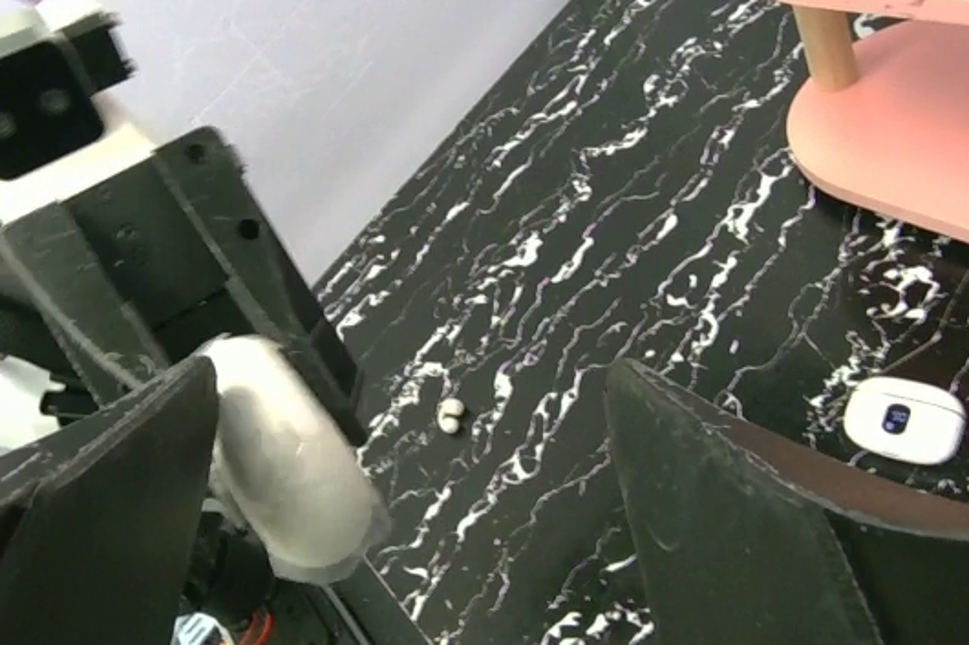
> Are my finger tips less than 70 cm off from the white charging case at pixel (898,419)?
yes
